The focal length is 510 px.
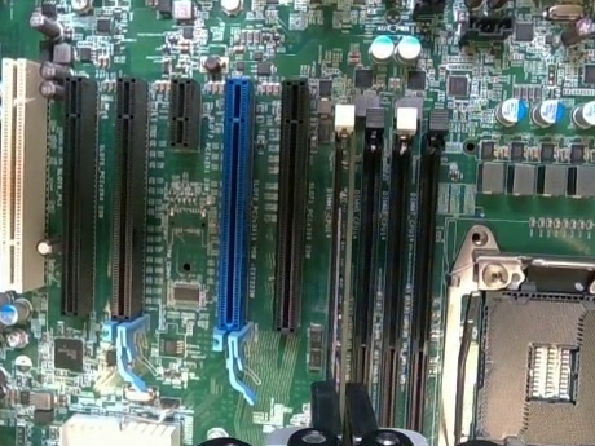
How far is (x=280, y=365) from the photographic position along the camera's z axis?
19.6 cm

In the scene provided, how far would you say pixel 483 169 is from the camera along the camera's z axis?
178mm

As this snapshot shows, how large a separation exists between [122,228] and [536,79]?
0.161m

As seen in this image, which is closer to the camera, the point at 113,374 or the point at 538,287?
the point at 538,287

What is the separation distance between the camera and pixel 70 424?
0.646 ft

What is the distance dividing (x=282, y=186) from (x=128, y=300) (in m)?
0.072

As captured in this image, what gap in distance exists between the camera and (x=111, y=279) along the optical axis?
0.198 metres

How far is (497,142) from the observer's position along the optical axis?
181 millimetres

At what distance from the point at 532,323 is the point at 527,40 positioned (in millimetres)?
101

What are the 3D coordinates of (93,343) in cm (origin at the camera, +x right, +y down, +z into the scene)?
(-8.1, 4.8, 20.3)

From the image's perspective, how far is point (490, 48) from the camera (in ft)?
0.587

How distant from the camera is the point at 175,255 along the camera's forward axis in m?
0.197

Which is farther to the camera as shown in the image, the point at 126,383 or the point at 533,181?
the point at 126,383

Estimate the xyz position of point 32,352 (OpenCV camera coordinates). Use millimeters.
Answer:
(-107, 52, 206)

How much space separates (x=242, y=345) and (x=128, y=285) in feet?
0.159

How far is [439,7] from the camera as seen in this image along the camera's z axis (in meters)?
0.172
